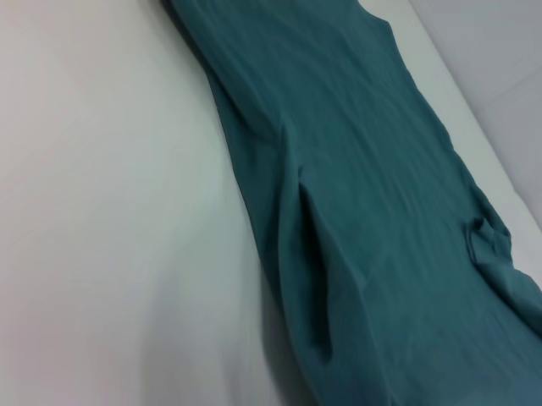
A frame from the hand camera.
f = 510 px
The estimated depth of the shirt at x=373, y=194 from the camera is 423 mm.
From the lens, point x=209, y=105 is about 323 mm away.
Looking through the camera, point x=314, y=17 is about 567 mm away.
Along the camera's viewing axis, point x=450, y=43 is 1128 mm out.
